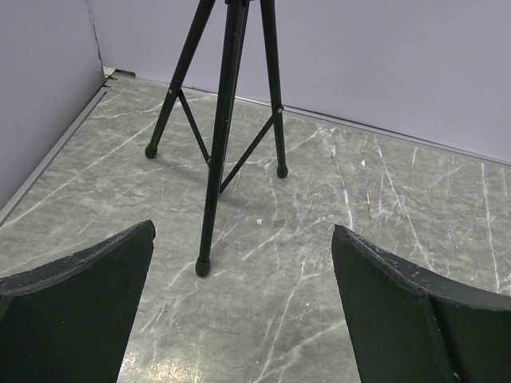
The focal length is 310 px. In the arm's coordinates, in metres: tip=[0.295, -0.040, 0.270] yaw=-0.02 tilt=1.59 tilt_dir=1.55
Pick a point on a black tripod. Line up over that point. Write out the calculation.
Black tripod: pixel (226, 115)
Spot straight below the gripper: (201, 358)
Gap right in the image ≈ -0.012 m, ignoring height (the point only appears right of the landing spot because of the viewpoint)
Gap up in the image ≈ 0.165 m
Image right, in the arm's axes = (cos(yaw), sin(yaw)) = (cos(-0.02), sin(-0.02)) = (1.000, -0.020)
Image up, in the arm's axes = (-sin(yaw), cos(yaw)) = (0.020, 1.000)
Move = gap right · image right + gap up · image up = -0.012 · (1.000, -0.020) + 0.165 · (0.020, 1.000) = (-0.009, 0.165) m
Target = tip + move = (0.295, -0.040) + (-0.009, 0.165) = (0.286, 0.125) m
Length of the move = √((-0.009)² + 0.165²) = 0.165 m
Lined up before moving (within 0.02 m)? 0.165 ≥ 0.02, so no
